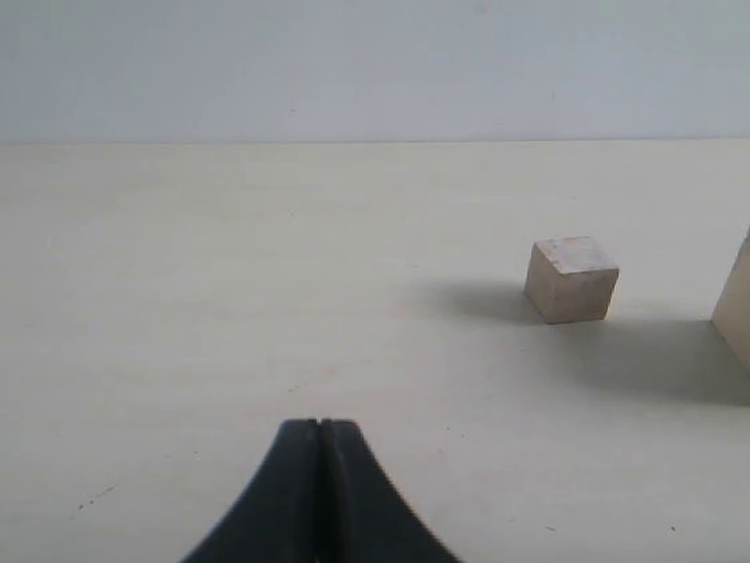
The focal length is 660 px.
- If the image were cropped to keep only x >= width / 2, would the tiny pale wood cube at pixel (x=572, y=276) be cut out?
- no
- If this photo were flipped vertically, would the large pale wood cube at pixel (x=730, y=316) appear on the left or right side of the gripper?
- right
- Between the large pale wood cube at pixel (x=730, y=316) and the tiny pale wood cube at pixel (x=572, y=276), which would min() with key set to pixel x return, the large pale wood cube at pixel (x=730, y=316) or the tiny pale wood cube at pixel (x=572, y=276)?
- the tiny pale wood cube
